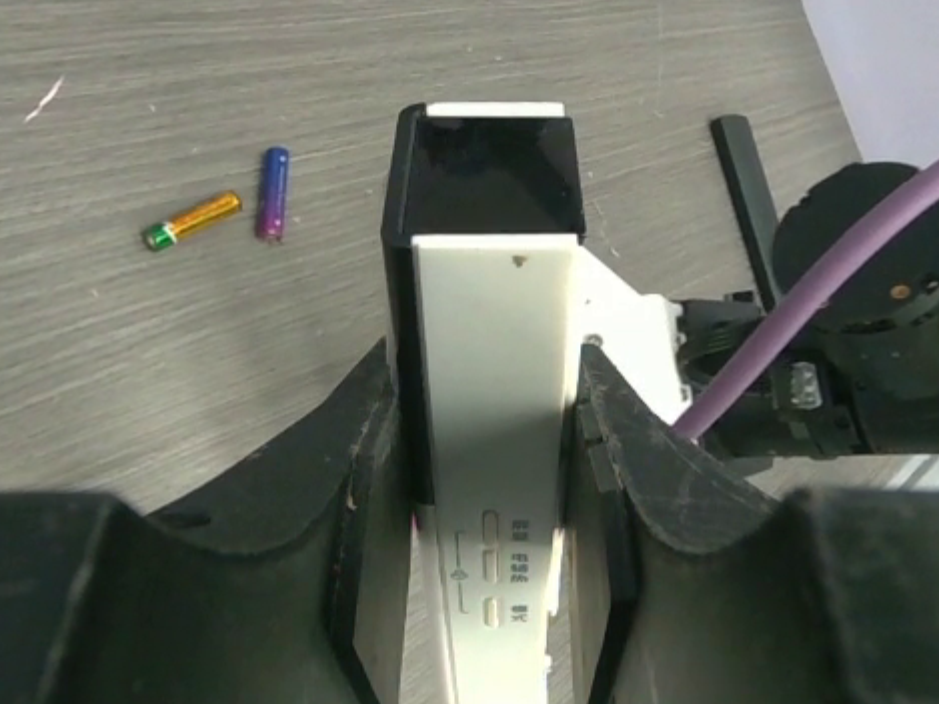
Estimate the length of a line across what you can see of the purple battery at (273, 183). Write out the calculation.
Real size: about 4.4 cm
Endpoints: (269, 241), (277, 147)
Size in the image = sqrt((277 - 269)^2 + (241 - 147)^2) = 94 px
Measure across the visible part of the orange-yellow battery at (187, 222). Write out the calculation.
Real size: about 4.3 cm
Endpoints: (147, 243), (238, 197)
Size in the image = sqrt((238 - 147)^2 + (243 - 197)^2) = 102 px
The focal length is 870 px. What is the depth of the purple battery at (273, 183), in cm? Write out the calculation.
Distance = focal length * real size / size in the image = 870 * 4.4 / 94 = 40.7 cm
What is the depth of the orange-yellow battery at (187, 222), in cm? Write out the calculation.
Distance = focal length * real size / size in the image = 870 * 4.3 / 102 = 36.7 cm
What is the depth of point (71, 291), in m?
0.328
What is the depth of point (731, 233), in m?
0.623
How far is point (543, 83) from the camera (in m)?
0.537
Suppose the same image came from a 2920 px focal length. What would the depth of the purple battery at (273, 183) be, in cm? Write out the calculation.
Distance = focal length * real size / size in the image = 2920 * 4.4 / 94 = 136.7 cm
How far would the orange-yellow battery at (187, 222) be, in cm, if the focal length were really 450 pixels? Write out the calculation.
Distance = focal length * real size / size in the image = 450 * 4.3 / 102 = 19.0 cm
